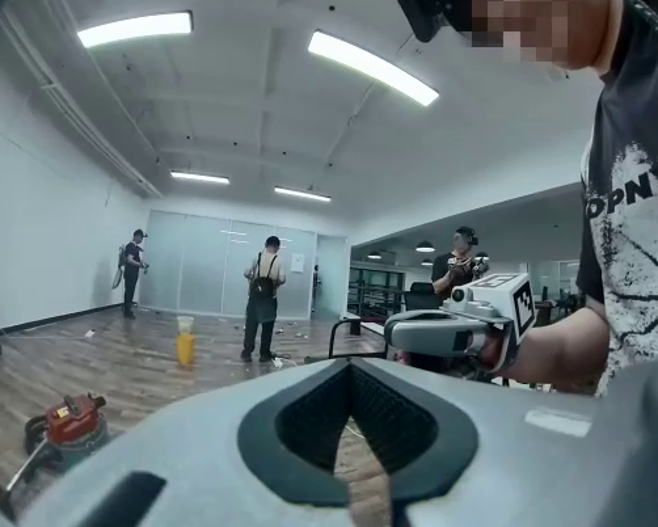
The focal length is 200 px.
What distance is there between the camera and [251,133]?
332.4cm

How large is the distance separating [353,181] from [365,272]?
251.9cm

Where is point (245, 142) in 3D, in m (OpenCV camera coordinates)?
(-1.751, -2.502, 3.586)

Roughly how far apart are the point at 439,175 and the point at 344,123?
1903 millimetres

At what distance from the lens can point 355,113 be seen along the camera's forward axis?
8.512 ft

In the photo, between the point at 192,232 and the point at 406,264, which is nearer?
the point at 192,232

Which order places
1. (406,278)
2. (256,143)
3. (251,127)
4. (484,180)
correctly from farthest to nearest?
(406,278)
(256,143)
(251,127)
(484,180)

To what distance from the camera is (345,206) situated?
5513 millimetres

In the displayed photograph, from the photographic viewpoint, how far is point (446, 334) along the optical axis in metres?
0.141

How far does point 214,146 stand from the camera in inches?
142.72

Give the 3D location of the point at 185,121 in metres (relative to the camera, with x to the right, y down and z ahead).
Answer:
(-2.742, -2.658, 2.811)

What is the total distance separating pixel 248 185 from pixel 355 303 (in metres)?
4.313

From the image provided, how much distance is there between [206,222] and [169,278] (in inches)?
63.90

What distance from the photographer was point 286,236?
16.408ft

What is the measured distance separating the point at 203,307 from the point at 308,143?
442.4cm

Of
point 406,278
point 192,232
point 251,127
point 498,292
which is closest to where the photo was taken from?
point 498,292

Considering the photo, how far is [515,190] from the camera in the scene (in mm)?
1745

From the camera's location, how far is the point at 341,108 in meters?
2.701

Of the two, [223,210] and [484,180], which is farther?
[223,210]

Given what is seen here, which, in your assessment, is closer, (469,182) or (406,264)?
(469,182)

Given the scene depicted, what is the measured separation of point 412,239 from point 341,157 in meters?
2.679

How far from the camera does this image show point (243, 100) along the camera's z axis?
252.5cm

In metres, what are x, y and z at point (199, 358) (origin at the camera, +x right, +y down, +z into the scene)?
(-1.744, 1.266, 2.267)
